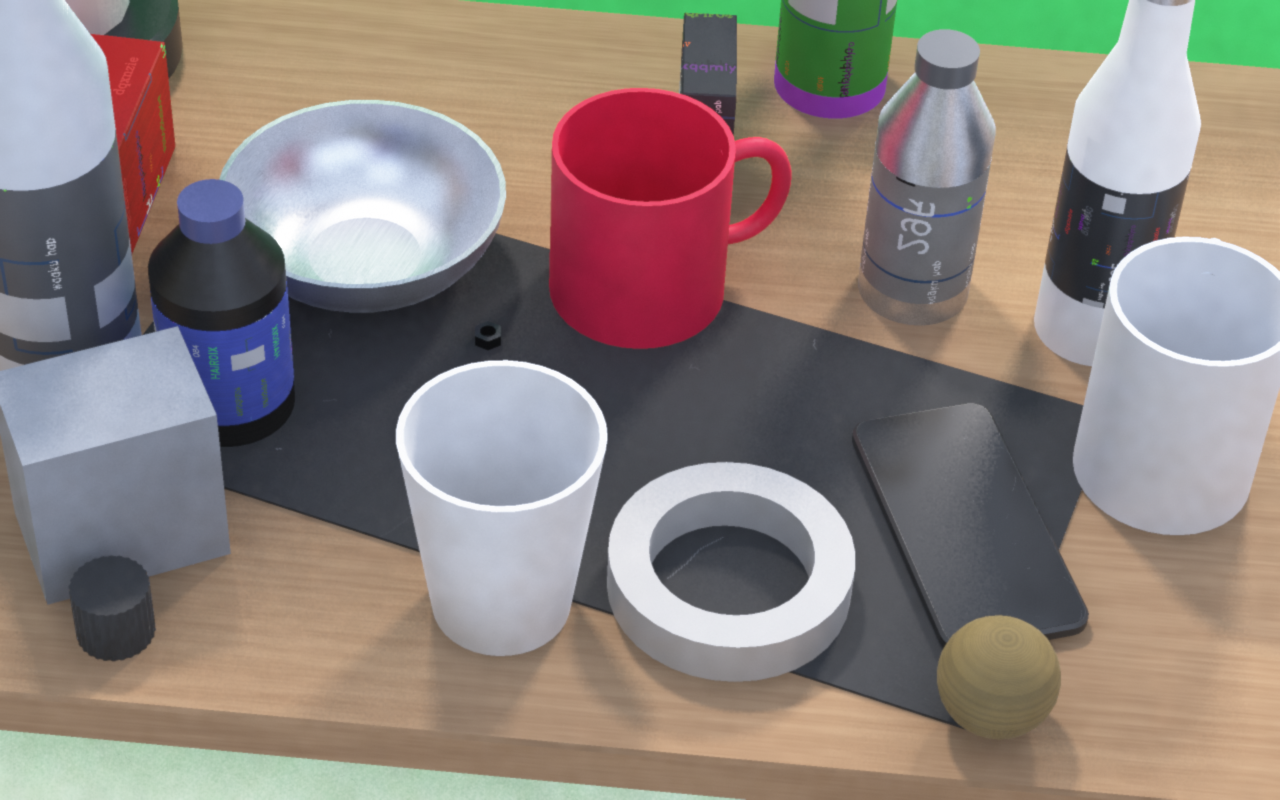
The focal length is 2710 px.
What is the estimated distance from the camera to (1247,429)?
124.7cm

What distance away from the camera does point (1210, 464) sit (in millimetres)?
1255

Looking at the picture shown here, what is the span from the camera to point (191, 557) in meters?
1.248

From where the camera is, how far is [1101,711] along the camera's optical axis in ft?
3.980

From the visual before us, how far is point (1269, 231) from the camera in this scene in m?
1.449

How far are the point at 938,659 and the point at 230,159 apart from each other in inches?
17.60

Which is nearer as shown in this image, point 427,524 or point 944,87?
point 427,524

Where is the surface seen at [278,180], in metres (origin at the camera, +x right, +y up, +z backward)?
(-0.188, 0.114, -1.412)

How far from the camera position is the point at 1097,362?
1265mm

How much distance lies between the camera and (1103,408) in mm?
1265

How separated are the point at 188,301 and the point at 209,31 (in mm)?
339

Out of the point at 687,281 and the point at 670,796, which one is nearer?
the point at 687,281

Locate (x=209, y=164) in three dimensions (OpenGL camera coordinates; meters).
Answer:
(-0.231, 0.126, -1.455)

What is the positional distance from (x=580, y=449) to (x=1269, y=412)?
12.73 inches

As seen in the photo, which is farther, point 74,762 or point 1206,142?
point 74,762

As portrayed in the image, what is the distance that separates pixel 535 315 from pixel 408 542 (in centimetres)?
16.6

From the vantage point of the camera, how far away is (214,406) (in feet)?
4.217
